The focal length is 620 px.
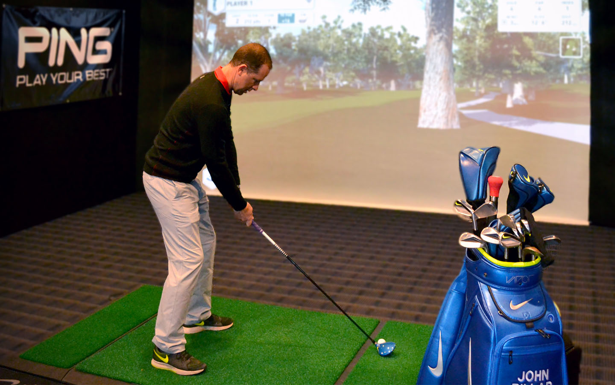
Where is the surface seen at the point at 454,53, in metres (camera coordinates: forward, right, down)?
(5.56, 1.32, -1.25)

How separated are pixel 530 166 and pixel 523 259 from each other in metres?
3.66

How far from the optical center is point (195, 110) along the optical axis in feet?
7.92

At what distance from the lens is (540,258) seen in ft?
6.75

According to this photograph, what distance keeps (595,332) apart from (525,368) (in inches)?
57.0

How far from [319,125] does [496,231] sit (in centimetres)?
411

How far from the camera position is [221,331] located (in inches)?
119

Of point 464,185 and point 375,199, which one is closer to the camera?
point 464,185

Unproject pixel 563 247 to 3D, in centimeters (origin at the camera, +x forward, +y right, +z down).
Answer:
(464, 192, 41)

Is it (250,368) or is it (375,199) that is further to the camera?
(375,199)

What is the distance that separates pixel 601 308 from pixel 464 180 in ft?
6.13

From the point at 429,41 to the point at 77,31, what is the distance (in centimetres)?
303

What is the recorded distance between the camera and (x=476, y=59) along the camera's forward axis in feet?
18.1

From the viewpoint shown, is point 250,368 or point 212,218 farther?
point 212,218

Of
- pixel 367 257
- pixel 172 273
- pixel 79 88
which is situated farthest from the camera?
pixel 79 88

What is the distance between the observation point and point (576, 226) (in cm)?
527

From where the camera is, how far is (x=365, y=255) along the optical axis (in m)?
4.39

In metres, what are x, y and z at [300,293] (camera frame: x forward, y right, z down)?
(3.63, -0.04, 0.59)

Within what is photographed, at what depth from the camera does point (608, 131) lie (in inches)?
201

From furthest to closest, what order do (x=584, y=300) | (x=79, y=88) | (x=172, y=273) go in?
(x=79, y=88) → (x=584, y=300) → (x=172, y=273)

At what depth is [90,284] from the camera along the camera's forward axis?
3699 mm

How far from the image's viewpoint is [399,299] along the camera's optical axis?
11.8 ft

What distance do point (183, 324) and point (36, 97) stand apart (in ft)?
8.75
